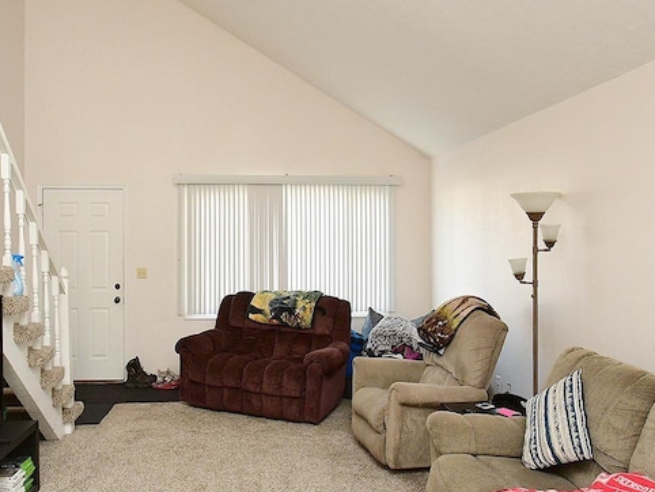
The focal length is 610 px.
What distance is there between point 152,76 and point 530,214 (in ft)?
13.7

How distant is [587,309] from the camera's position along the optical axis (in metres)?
3.26

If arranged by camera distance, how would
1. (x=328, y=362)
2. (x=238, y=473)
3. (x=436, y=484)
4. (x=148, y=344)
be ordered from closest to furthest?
(x=436, y=484)
(x=238, y=473)
(x=328, y=362)
(x=148, y=344)

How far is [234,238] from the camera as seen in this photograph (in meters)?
6.07

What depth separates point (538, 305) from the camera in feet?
12.5

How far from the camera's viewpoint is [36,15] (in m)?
5.96

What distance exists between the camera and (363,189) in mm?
6253

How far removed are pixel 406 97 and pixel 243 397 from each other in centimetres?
266

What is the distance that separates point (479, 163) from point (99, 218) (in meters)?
3.66

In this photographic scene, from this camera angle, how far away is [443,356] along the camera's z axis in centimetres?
403

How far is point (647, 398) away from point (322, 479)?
6.04ft

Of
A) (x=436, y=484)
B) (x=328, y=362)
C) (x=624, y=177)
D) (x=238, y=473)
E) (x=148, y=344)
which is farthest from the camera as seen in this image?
(x=148, y=344)

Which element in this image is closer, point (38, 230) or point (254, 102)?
point (38, 230)

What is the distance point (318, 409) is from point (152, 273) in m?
2.47

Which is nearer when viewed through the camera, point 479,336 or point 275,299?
point 479,336

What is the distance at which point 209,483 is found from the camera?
3.34 meters

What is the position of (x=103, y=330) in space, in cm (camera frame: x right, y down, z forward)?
(-225, 85, 595)

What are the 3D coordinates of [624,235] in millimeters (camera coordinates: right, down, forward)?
(1398, -46, 2950)

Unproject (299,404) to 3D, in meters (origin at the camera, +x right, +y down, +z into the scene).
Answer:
(-0.21, 1.19, 4.51)

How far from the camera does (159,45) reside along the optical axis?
608 cm

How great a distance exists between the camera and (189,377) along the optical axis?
16.1 feet

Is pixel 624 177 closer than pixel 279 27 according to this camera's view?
Yes

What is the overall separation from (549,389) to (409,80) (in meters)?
2.51
